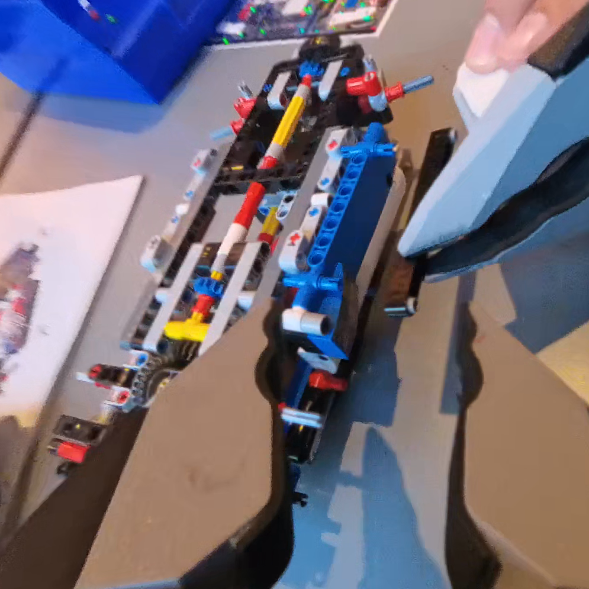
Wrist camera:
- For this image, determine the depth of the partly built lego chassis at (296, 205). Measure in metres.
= 0.205
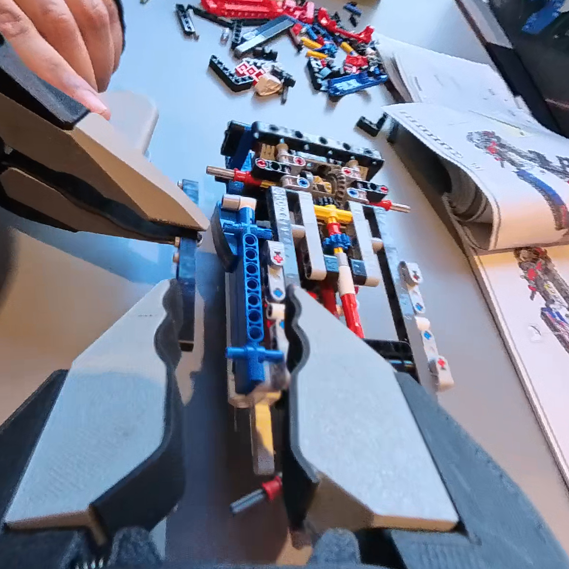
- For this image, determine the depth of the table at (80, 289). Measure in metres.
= 0.213
